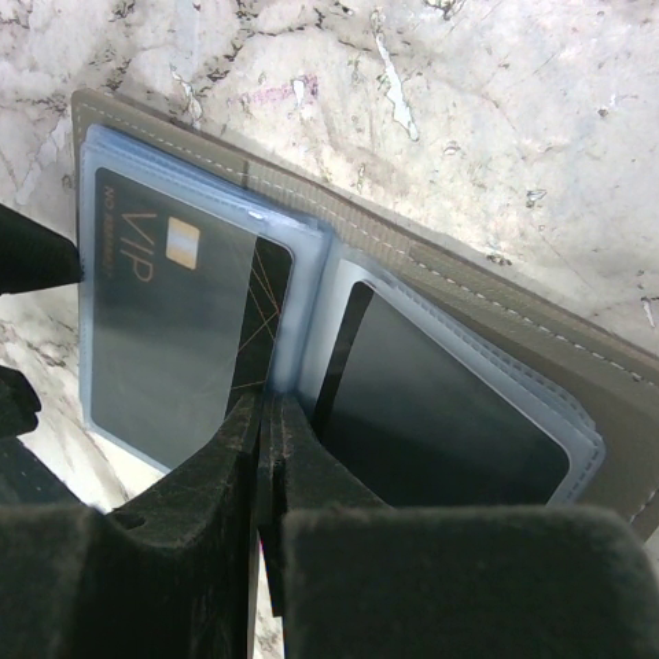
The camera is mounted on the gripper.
Operator: The gripper must shift which way to line up with the dark VIP card at <177, 331>, left or right?
Robot: Left
Operator: What is the forward (approach-axis) distance from the jaw tips to the dark VIP card at <177, 331>? Answer in centimetres.
Robot: Approx. 1.6 centimetres
